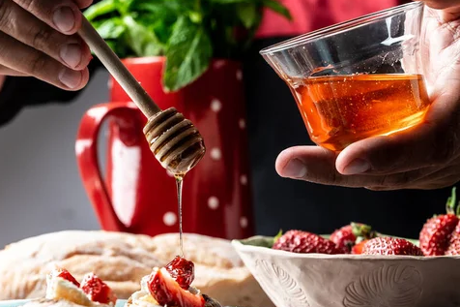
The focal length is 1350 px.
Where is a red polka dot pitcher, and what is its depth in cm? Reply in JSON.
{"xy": [147, 177], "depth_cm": 110.9}
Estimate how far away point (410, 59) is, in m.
0.757
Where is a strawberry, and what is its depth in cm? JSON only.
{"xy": [306, 243], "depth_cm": 81.5}
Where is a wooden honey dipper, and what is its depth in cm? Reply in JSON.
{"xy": [159, 123], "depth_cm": 75.0}
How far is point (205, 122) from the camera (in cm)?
111.1
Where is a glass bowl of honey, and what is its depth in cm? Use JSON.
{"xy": [357, 76], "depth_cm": 74.1}
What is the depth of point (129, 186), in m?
1.115
